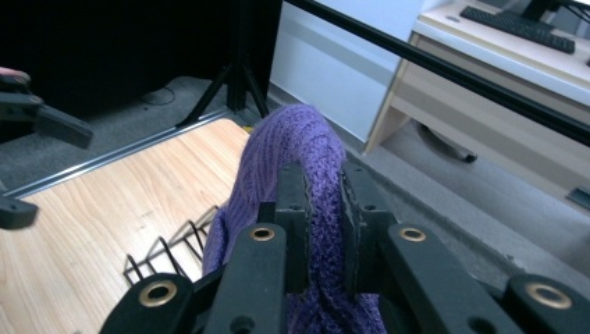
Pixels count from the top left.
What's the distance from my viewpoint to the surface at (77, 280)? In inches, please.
approx. 16.3 in

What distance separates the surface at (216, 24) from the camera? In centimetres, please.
approx. 165.7 cm

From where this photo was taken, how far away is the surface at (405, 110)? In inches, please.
approx. 55.6 in

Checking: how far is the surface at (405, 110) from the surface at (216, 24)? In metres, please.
approx. 1.111 m

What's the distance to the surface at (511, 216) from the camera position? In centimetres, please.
approx. 148.3 cm

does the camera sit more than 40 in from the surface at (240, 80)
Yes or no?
yes

